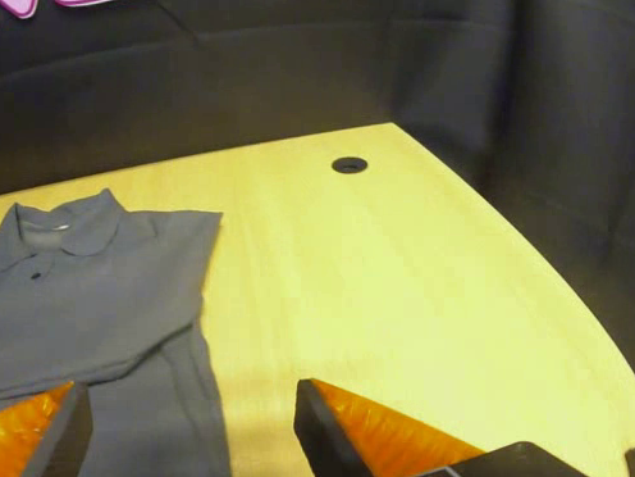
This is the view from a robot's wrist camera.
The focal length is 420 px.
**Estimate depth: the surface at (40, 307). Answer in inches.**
Approximately 13.9 in.

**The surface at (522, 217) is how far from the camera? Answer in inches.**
Somewhere near 27.4 in.

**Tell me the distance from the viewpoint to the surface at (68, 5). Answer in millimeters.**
Looks like 383 mm.

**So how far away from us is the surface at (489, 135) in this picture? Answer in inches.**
Around 28.1 in.

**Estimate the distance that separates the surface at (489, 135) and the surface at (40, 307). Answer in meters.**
~0.780 m

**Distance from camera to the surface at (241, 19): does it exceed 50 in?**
No.

